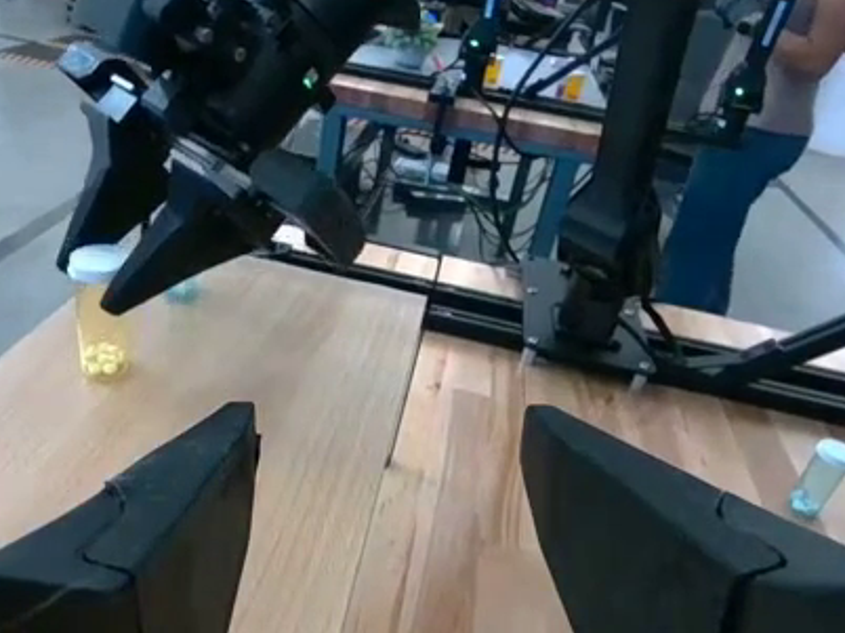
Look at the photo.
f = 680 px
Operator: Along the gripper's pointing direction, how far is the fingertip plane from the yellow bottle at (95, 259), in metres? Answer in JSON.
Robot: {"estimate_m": 0.196}
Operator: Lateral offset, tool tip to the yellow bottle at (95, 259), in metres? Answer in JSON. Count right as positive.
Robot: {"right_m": -0.120}
